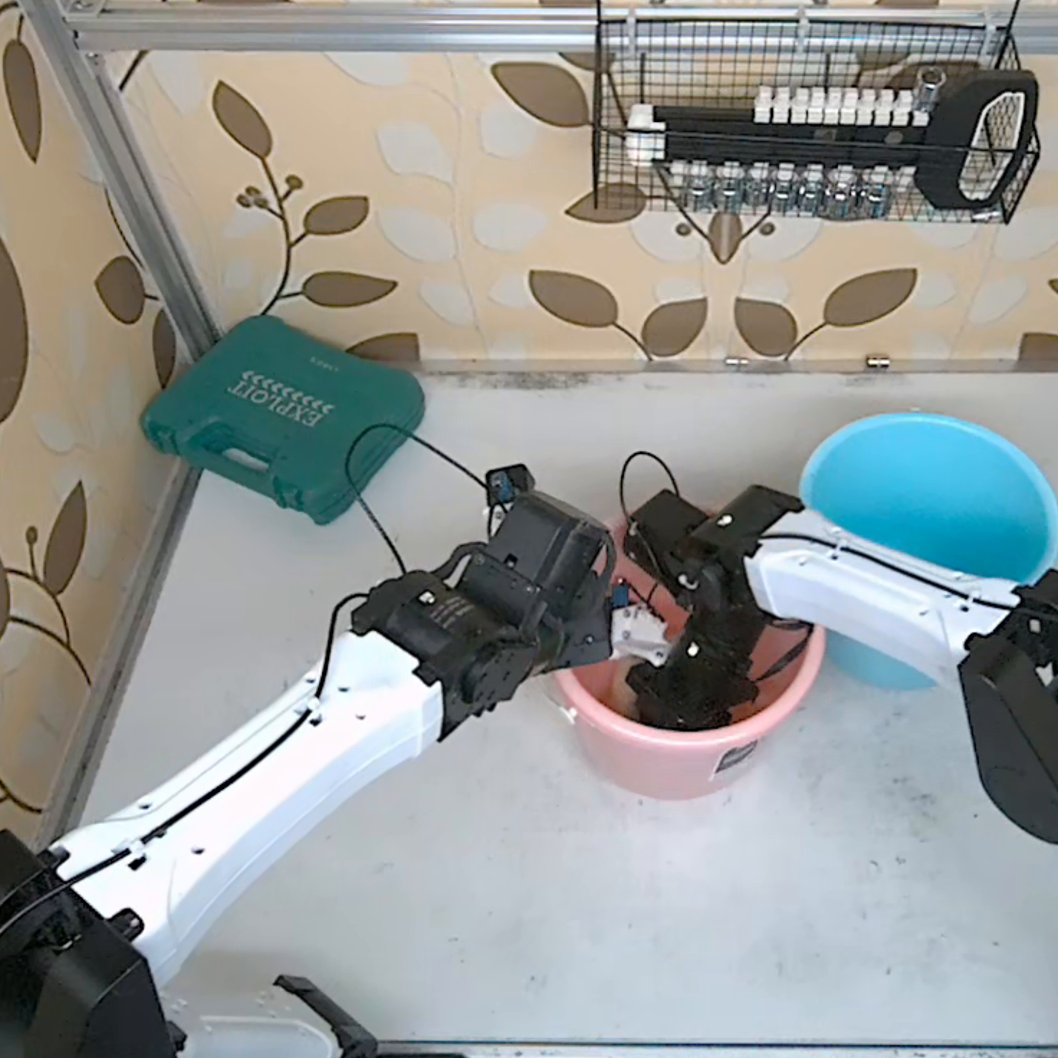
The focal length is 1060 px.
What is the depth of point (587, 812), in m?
0.89
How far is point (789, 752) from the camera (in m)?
0.93
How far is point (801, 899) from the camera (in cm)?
85.6
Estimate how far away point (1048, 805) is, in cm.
56.2
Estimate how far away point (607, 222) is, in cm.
111.3
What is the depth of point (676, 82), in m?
0.96
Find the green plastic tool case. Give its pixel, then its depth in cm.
(298, 407), 112.3 cm
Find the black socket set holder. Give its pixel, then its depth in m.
(968, 138), 0.853 m
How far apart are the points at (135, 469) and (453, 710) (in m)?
0.70
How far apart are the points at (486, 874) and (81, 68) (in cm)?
79.5
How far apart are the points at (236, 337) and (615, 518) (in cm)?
62.9
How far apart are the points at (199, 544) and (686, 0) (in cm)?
72.3
